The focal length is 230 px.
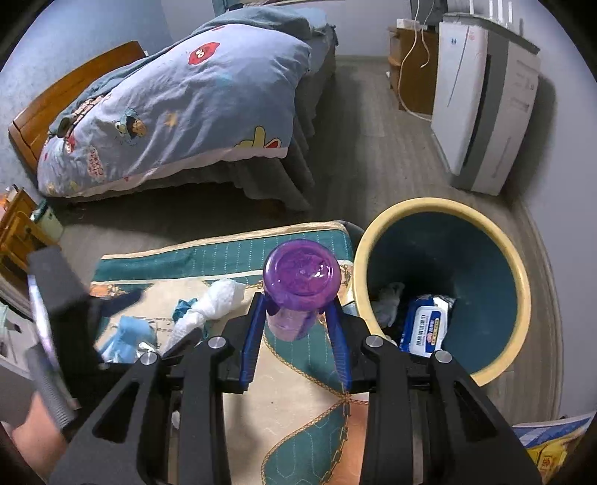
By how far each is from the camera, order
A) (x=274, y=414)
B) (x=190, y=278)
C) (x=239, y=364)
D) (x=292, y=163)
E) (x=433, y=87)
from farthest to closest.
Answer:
(x=433, y=87) > (x=292, y=163) > (x=190, y=278) > (x=274, y=414) > (x=239, y=364)

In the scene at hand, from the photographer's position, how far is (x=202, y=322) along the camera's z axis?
9.51 inches

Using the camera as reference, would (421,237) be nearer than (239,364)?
No

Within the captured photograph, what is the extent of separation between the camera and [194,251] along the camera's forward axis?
1.104 feet

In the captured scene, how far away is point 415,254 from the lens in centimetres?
36.1

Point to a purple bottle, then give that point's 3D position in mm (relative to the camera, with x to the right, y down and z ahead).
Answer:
(300, 289), at (2, 17, 88)

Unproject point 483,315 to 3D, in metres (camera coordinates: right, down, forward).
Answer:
(0.307, 0.116, 0.269)

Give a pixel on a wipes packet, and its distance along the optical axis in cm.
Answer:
(425, 328), 35.4 cm

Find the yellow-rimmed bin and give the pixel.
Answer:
(520, 283)

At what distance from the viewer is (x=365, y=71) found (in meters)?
1.618

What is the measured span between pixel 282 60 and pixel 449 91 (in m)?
0.642

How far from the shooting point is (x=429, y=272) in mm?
388

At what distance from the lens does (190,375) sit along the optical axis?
58mm

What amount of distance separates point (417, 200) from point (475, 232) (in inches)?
4.32

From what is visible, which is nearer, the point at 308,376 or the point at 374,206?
the point at 308,376

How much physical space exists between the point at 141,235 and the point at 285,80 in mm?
759

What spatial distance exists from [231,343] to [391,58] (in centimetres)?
154.6

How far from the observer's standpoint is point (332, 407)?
19.1 centimetres

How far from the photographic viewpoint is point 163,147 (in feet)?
1.463

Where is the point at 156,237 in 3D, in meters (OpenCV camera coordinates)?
(-0.500, -0.023, 0.715)
